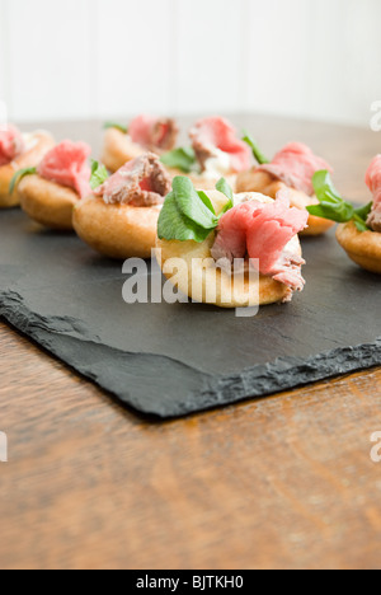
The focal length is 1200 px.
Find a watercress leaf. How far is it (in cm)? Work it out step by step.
Pixel: (178, 224)
Edges: (161, 209), (201, 242)
Size in the image = √((201 - 161)² + (242 - 209)²) = 52 px
Real size ≈ 1.7 cm
Depth = focal length · real size / size in the image = 1200 · 1.7 / 52 = 39.2 cm
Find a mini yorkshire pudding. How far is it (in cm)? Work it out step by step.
Pixel: (230, 247)
Edges: (159, 229), (301, 265)
Size in the image = √((301 - 159)² + (265 - 229)²) = 146 px
Real size ≈ 4.9 cm
Depth = focal length · real size / size in the image = 1200 · 4.9 / 146 = 40.3 cm
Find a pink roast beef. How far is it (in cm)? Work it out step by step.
Pixel: (264, 238)
Edges: (224, 215), (304, 261)
Size in the image = √((304 - 224)² + (261 - 215)²) = 92 px
Real size ≈ 3.1 cm
Depth = focal length · real size / size in the image = 1200 · 3.1 / 92 = 40.4 cm
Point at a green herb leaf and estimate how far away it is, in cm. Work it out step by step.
Pixel: (187, 214)
Edges: (184, 177), (188, 239)
Size in the image = √((188 - 184)² + (239 - 177)²) = 62 px
Real size ≈ 2.1 cm
Depth = focal length · real size / size in the image = 1200 · 2.1 / 62 = 40.6 cm
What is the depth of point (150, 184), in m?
0.48
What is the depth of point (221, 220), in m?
0.41
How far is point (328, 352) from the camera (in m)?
0.37
